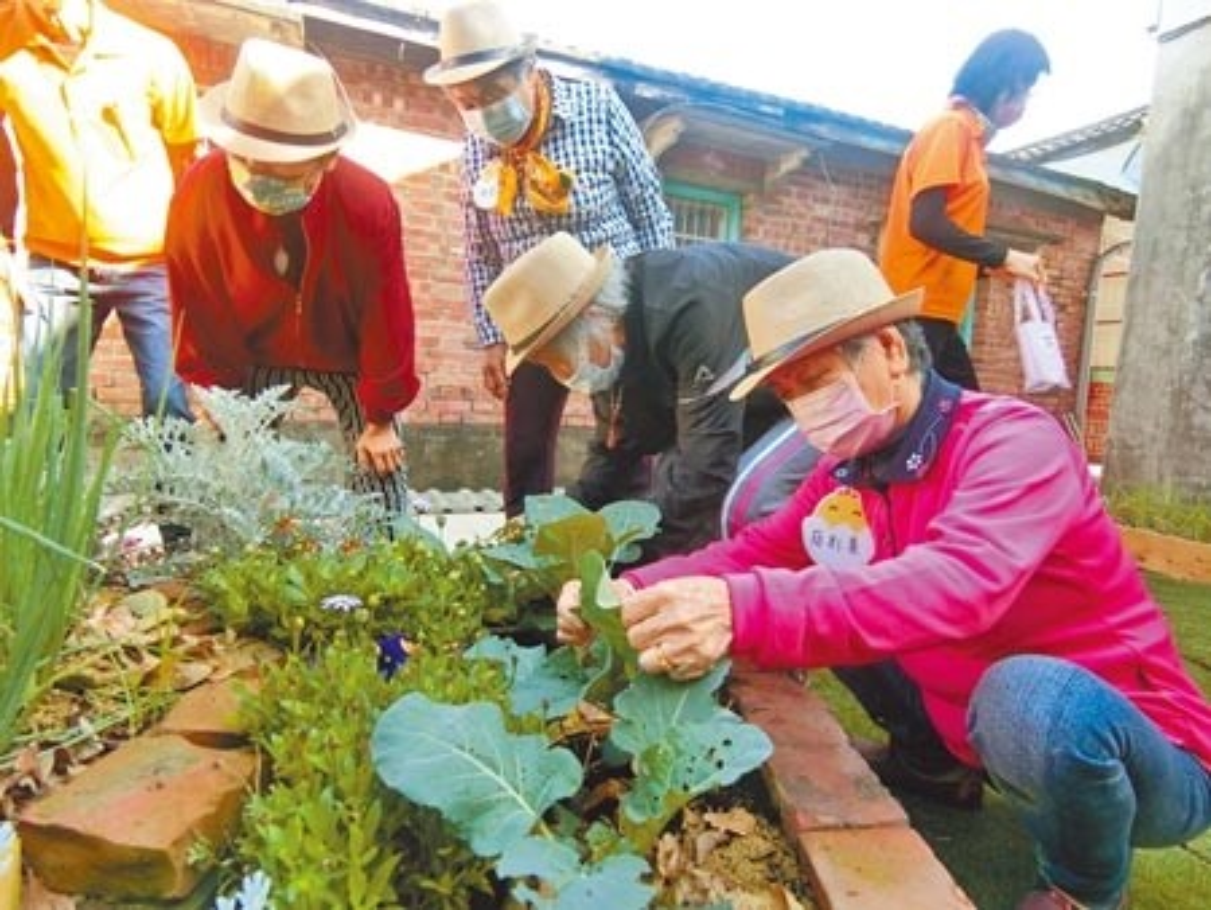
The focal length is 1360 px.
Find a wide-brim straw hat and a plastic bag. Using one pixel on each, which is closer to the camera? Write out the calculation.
Wide-brim straw hat: at (816, 310), depth ~ 199.9 cm
Plastic bag: at (1037, 340), depth ~ 341.2 cm
Comparison: 199.9 < 341.2
Answer: wide-brim straw hat
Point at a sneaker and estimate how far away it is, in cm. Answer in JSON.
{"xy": [924, 782], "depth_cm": 243.8}
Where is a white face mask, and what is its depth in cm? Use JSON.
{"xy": [843, 418], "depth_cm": 203.5}
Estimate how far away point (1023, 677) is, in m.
1.889
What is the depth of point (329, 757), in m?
1.645
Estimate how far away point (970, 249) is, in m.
3.253
